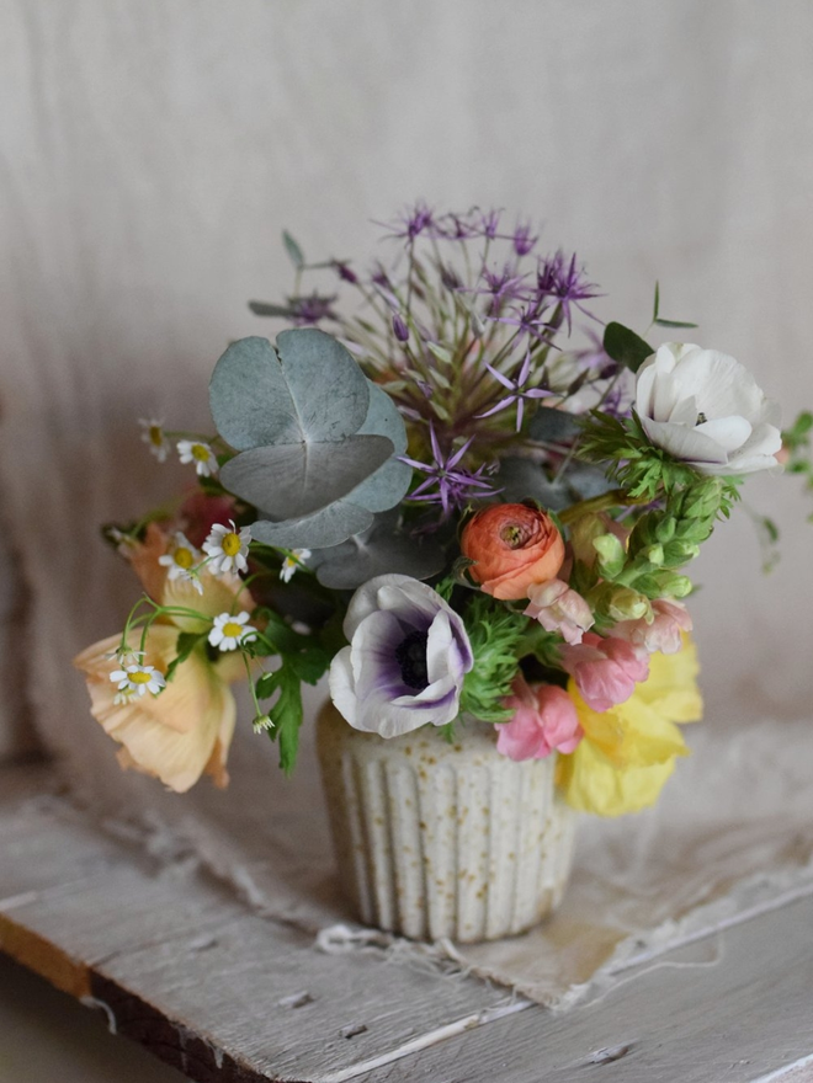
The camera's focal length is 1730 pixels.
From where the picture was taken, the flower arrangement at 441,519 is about 0.64 meters away.
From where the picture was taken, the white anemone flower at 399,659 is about 0.62 meters away.
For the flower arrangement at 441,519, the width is 0.29 meters.
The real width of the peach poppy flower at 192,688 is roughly 0.06 meters.
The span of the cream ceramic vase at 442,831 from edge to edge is 0.09 meters.
